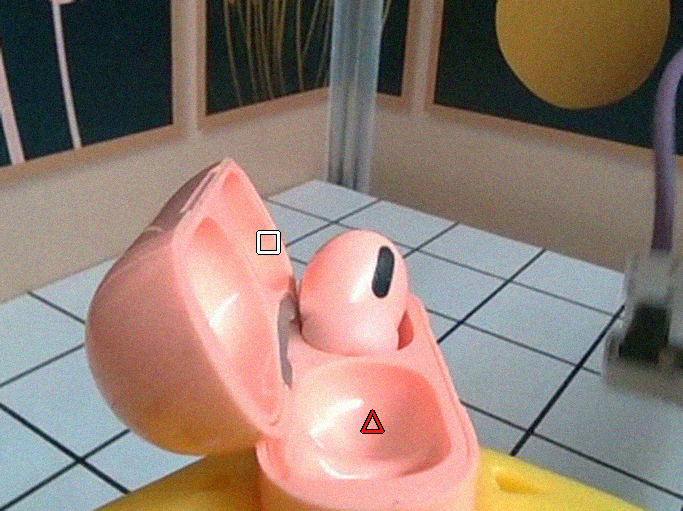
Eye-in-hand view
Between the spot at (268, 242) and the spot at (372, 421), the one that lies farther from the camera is the spot at (268, 242).
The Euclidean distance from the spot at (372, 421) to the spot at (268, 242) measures 34 millimetres.
